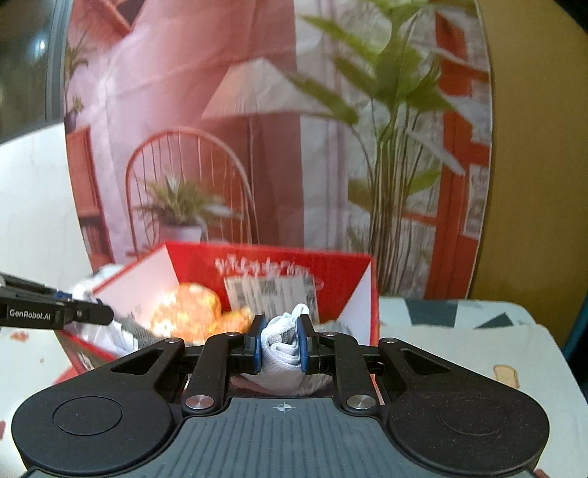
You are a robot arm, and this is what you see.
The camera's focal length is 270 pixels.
* **closer: the spot at pixel <164, 58> or the spot at pixel <118, 302>:** the spot at pixel <118, 302>
* **depth margin the spot at pixel <52, 281> over the spot at pixel <197, 338>:** 23in
* **camera depth of the spot at pixel <464, 184>:** 17in
* **lens-to-spot at pixel <440, 116> distance:** 16in
